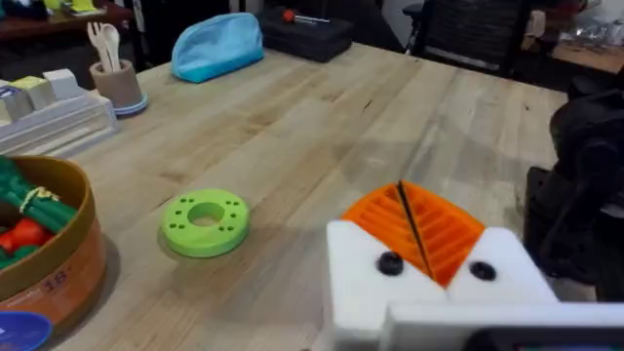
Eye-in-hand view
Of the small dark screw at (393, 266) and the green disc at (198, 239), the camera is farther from the green disc.
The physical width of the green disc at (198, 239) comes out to 8.5cm.
